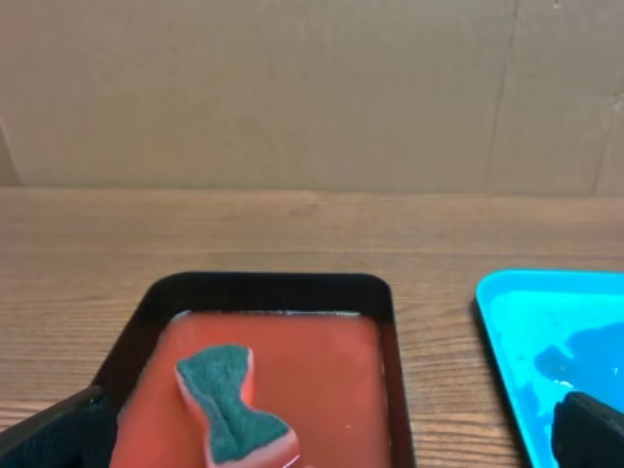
> remaining gripper advance to the sponge (cm)? Roughly is fine. Leave out the unit.
10
> Which way, up or down in the wrist camera picture, should the jaws move so they point straight at the sponge?
down
> The gripper needs to line up with the sponge; what side-to-side move does that take (cm)? Roughly is fine. Leave out the unit. Count right as positive.
-4
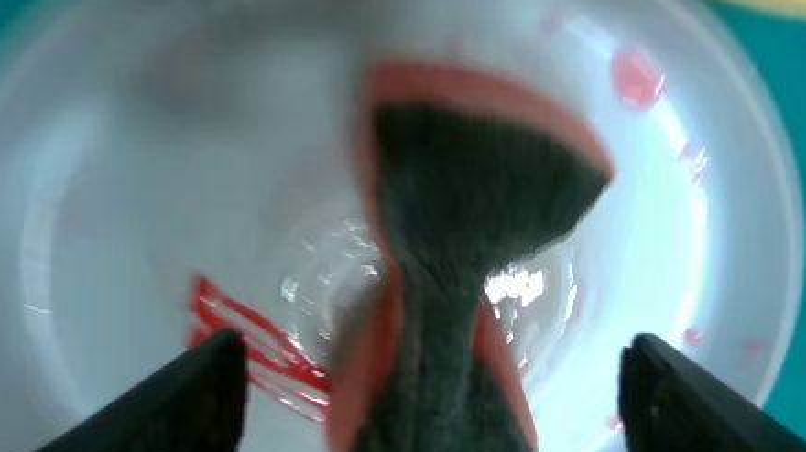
> remaining gripper advance to the small wet reddish sponge (cm)? Roughly is fine. Leave out the unit.
3
> Which way, up or down in the wrist camera picture, should the jaws move so they point straight at the small wet reddish sponge?
up
> The gripper needs to line up with the small wet reddish sponge; what side-to-side move does that take (cm)? Roughly is fine. Leave out the unit. Use signs: + is right.
+1
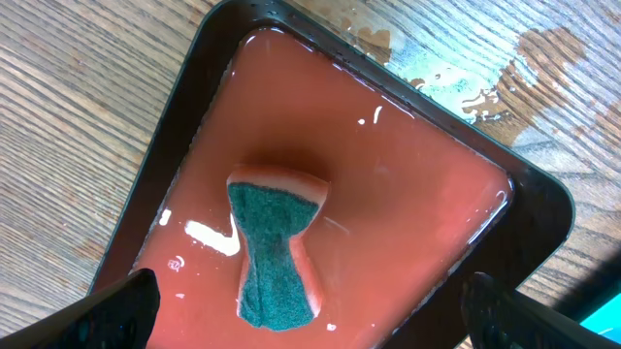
> remaining gripper advance to the sponge (cm)? Roughly is fine. Leave out the unit.
7
> The gripper needs to line up with the tray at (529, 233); what side-to-side move does that take (cm)? Roughly is fine. Leave out the unit. Count right as positive.
+12
